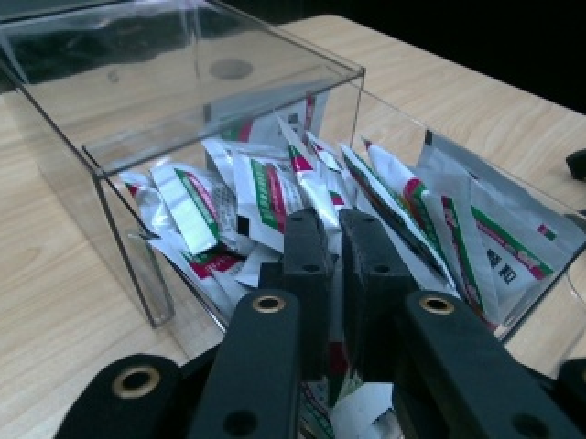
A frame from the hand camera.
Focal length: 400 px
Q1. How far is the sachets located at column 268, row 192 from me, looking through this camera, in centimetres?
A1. About 16.0 centimetres.

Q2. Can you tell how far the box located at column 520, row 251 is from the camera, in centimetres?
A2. About 16.2 centimetres.

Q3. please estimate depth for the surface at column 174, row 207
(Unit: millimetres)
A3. About 166 millimetres.

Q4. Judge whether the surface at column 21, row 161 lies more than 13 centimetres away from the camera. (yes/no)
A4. Yes.

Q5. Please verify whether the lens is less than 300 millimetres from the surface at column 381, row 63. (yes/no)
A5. No.

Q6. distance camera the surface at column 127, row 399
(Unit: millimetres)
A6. About 53 millimetres.

